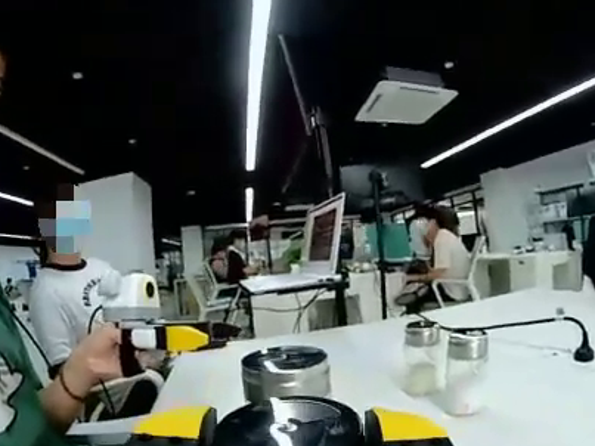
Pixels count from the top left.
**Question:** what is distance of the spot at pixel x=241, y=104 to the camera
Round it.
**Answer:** About 11 ft

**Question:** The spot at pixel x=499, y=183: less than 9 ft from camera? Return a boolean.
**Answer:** False

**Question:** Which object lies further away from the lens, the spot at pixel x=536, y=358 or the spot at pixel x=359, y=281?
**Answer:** The spot at pixel x=359, y=281

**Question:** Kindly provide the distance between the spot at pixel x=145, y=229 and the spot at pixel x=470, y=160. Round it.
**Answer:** About 19 ft

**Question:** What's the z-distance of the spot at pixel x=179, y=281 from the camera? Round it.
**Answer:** About 15 ft

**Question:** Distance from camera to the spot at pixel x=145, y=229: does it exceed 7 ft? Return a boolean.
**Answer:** True

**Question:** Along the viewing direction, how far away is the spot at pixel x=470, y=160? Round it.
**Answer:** About 17 ft

